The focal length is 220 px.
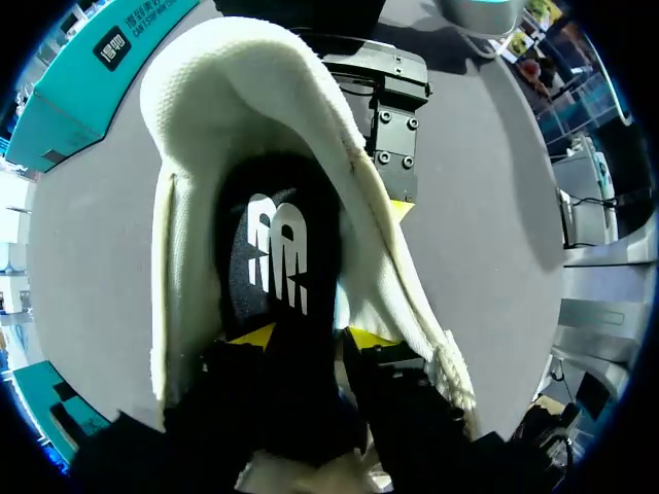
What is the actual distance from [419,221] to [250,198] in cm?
11.5

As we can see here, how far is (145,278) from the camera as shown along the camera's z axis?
0.13m

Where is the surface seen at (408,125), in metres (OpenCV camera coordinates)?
(0.040, -0.056, 0.085)

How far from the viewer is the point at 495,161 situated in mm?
157

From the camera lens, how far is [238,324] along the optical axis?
10.9 cm

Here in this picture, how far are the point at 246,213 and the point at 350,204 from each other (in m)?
0.06

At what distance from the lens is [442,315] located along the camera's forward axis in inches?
5.66

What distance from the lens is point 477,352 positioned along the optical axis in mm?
144

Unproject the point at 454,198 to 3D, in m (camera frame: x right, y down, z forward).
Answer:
(0.108, -0.039, 0.151)

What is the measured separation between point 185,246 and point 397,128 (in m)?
0.10

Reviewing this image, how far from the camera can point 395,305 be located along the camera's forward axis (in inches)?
2.95

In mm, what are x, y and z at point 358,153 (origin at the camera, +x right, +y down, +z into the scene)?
(13, -32, 69)

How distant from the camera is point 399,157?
8.8cm

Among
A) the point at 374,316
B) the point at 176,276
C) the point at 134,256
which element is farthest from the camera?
the point at 134,256

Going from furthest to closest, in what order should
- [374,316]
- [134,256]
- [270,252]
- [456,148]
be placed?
[456,148] → [134,256] → [270,252] → [374,316]

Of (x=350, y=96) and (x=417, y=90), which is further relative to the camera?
(x=350, y=96)

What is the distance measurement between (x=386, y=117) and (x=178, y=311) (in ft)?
0.39

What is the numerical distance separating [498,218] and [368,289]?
0.542 feet

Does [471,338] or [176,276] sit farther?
[471,338]

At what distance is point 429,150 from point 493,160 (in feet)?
0.28

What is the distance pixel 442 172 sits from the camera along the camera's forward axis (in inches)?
5.97

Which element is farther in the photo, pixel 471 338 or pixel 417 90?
pixel 471 338

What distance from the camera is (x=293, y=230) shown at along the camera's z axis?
10.8 centimetres
